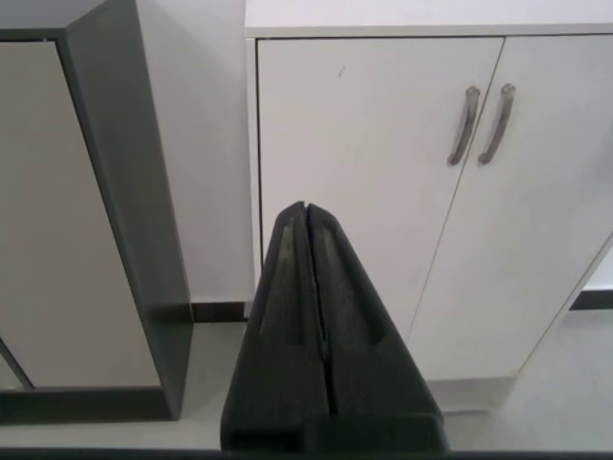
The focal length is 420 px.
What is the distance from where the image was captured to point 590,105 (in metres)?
0.470

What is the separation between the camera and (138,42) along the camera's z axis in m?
0.604

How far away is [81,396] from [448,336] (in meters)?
0.676

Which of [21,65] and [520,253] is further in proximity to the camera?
[520,253]

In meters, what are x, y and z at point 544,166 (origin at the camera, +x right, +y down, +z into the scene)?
(0.274, -0.073, 0.516)

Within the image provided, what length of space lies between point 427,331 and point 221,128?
1.606 feet

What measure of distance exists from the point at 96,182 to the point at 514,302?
0.618m

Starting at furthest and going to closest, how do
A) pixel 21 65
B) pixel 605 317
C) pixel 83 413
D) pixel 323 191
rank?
1. pixel 605 317
2. pixel 83 413
3. pixel 323 191
4. pixel 21 65

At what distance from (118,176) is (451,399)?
769mm

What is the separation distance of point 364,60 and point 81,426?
86.5 centimetres

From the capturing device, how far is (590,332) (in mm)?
1066

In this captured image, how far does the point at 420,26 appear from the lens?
0.397m

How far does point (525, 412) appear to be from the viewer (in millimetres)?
917

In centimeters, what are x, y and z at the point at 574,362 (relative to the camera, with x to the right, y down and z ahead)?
(60.4, 30.1, 100.9)

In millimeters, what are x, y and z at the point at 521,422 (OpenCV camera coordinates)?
(439, 396, 902)

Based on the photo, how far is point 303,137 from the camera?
0.454 meters

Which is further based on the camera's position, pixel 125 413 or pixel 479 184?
pixel 125 413

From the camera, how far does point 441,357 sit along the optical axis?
2.521ft

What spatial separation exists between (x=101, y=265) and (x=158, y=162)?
0.790ft

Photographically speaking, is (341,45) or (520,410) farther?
(520,410)

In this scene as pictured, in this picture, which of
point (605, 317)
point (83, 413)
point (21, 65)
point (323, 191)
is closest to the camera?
point (21, 65)

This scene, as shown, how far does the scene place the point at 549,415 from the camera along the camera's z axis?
0.915 meters

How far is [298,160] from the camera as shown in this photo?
18.55 inches
